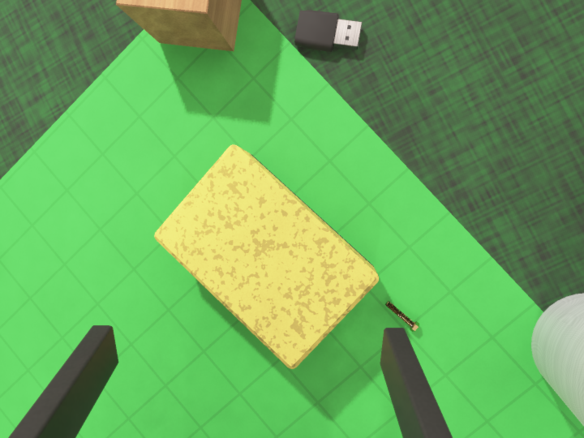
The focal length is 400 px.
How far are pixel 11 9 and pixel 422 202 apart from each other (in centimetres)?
24.8

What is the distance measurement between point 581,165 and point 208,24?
0.601ft

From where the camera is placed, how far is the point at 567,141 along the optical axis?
18.9 cm

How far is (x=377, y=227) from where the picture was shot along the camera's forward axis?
20.2cm

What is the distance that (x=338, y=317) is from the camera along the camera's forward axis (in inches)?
6.85

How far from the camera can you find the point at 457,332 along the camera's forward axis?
0.648 feet

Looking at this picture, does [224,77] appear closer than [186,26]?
No

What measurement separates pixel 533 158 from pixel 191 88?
174 mm

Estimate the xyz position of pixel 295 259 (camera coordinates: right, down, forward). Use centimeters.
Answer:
(0.2, 1.7, 17.6)

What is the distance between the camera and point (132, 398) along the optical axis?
0.222m

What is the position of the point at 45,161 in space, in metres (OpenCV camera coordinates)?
(-0.138, -0.032, 0.226)

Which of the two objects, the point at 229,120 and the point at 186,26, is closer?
the point at 186,26

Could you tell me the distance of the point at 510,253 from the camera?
0.194 metres

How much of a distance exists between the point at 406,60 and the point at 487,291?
119mm

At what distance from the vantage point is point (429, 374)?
0.656 ft

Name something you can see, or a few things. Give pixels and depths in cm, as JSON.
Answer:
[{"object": "USB stick", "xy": [326, 32], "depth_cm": 19.6}, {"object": "sponge", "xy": [266, 255], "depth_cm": 17.8}, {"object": "bolt", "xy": [403, 316], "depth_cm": 19.7}]

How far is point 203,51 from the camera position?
0.695ft
